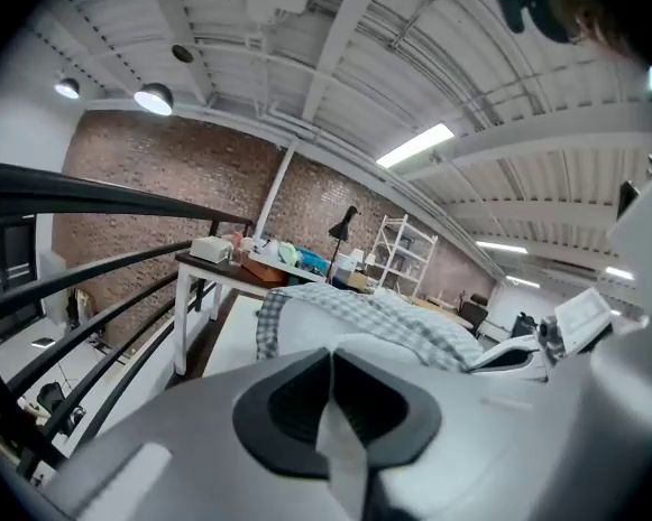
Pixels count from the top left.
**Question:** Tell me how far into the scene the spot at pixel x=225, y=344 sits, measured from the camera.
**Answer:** 29.0 cm.

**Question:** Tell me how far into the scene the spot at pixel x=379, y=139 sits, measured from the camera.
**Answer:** 240.5 cm.

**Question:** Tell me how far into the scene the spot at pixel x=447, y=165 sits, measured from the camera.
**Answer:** 185.4 cm.

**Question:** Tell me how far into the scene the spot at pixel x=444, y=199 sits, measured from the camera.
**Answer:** 334.4 cm.

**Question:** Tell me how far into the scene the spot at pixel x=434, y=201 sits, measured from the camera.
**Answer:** 360.1 cm.

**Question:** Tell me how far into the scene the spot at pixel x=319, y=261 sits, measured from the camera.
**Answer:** 113.8 cm.

